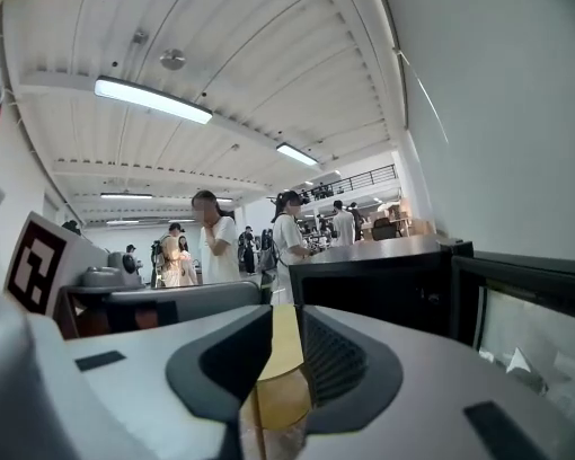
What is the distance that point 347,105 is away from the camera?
2116mm

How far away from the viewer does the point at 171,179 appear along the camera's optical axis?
3.04 metres

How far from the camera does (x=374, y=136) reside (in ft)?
10.28

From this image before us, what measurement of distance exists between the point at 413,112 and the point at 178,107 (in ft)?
8.58

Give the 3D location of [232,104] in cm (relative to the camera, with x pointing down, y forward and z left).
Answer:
(-157.7, 177.4, 69.2)

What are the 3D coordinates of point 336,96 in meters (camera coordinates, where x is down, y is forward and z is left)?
(-1.834, 1.907, -0.678)

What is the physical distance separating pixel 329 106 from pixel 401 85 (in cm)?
106.4

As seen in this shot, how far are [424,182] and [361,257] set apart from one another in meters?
2.83

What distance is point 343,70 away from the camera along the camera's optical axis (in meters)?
1.46

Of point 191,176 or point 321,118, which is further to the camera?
point 191,176

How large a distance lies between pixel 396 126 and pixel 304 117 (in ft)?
5.18

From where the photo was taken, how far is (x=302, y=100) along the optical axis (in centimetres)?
194.0

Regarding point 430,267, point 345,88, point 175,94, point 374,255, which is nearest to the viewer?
point 430,267

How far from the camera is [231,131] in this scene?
2.08m

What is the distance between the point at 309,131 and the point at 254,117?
106.3cm

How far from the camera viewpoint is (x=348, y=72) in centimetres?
149.7

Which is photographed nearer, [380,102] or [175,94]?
[175,94]

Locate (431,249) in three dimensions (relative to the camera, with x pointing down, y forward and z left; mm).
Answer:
(39, 257, -264)

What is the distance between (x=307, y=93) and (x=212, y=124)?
1.29m

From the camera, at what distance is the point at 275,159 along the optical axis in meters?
3.57

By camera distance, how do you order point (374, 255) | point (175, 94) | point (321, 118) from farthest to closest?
point (321, 118)
point (175, 94)
point (374, 255)

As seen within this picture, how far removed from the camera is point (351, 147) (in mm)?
3503

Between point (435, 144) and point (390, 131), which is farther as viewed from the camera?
point (390, 131)
